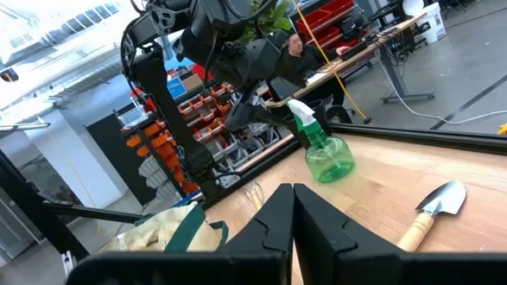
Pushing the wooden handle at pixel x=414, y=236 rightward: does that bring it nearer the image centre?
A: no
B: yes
A
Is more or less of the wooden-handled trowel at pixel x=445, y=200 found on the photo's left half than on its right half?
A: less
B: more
A
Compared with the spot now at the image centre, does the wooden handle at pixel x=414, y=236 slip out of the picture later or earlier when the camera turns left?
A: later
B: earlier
B
